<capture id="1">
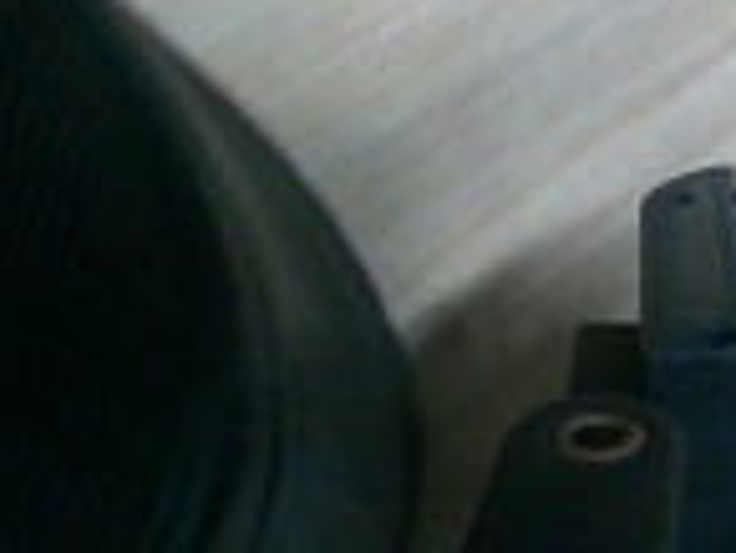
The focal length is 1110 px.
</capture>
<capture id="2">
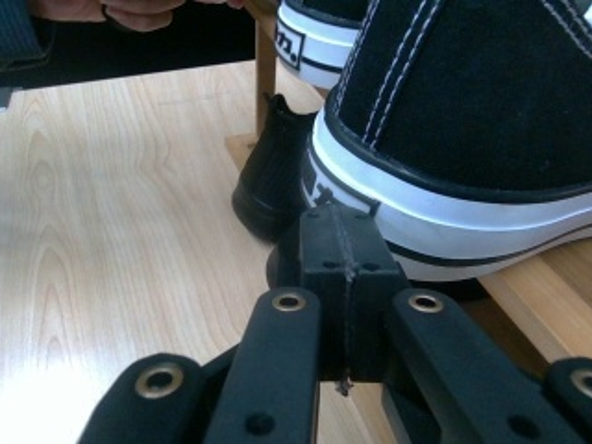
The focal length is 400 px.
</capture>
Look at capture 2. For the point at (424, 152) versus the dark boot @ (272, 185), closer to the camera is the point at (424, 152).
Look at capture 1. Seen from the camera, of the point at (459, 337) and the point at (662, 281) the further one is the point at (459, 337).
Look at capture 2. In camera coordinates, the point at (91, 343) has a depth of 0.297 metres.
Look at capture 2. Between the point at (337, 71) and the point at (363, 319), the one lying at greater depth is the point at (337, 71).
